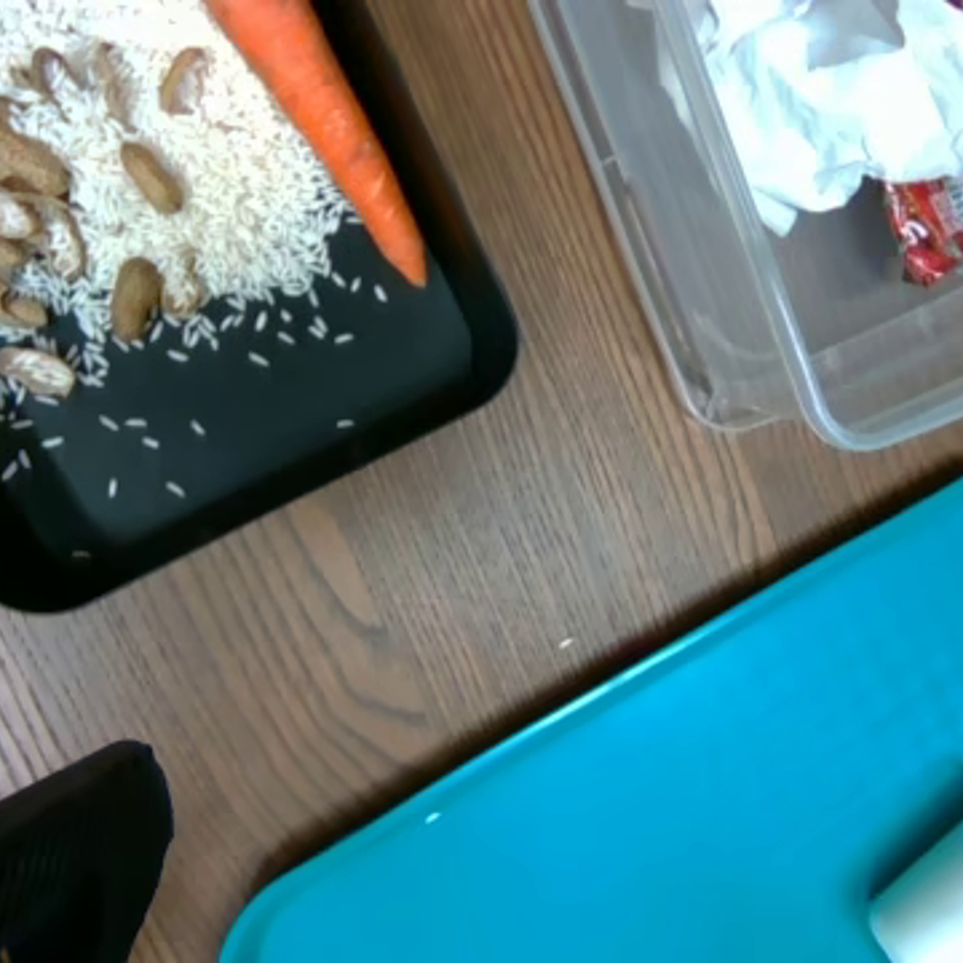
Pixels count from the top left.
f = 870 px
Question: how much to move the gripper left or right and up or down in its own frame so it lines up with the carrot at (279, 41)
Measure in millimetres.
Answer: The gripper should go 95 mm left and 78 mm up.

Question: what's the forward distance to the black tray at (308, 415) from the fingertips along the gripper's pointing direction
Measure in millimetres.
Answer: Around 225 mm to go.

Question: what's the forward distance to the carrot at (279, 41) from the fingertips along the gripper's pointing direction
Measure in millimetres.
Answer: Around 234 mm to go.

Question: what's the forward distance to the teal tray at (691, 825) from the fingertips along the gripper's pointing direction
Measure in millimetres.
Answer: Around 203 mm to go.

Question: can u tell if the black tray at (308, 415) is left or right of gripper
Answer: The answer is left.

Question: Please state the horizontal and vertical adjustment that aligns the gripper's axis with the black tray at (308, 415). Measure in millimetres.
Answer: Go 100 mm left and 45 mm down.

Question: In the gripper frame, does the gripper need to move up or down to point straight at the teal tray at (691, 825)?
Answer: Shift down.

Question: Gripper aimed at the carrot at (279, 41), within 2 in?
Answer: no

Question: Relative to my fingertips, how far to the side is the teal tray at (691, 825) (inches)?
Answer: I'd say 1.9 in right.

